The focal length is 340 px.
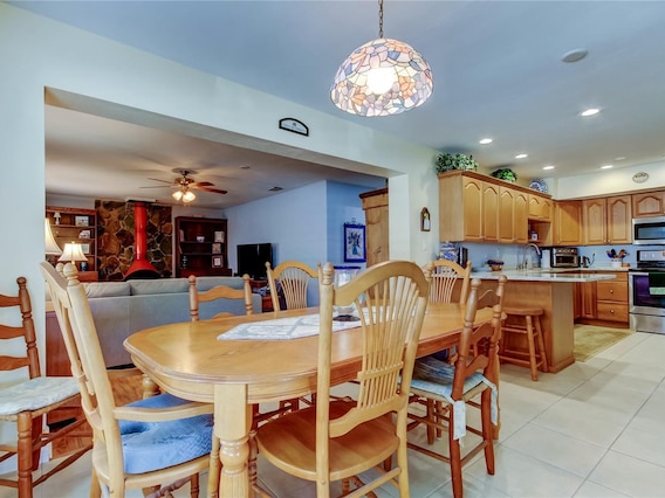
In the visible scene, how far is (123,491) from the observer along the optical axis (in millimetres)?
984

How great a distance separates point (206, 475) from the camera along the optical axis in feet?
5.81

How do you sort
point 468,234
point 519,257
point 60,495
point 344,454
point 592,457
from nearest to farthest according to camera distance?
1. point 344,454
2. point 60,495
3. point 592,457
4. point 468,234
5. point 519,257

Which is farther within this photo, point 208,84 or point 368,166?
point 368,166

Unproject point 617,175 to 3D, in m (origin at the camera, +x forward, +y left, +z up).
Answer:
(5.55, -4.48, 1.15)

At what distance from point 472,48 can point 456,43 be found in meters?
0.13

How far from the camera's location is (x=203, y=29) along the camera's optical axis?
202cm

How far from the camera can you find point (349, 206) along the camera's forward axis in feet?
20.3

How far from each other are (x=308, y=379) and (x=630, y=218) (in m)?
6.63

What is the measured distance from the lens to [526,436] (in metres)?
2.15

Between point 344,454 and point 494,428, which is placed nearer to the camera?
point 344,454

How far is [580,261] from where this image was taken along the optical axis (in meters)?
6.20

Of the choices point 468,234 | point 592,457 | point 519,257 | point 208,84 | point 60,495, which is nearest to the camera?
point 60,495

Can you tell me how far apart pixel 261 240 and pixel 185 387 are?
21.7ft

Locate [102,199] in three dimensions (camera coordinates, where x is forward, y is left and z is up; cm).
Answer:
(730, 498, 107)

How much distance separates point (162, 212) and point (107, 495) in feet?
26.1

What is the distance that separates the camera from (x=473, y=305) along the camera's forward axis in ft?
4.74

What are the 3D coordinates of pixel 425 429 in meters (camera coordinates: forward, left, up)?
(2.25, -0.60, -1.17)

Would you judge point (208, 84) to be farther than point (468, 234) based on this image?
No

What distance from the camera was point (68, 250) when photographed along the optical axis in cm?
429

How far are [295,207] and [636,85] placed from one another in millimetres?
4911

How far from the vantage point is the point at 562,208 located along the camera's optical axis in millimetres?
6140

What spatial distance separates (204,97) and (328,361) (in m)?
2.24
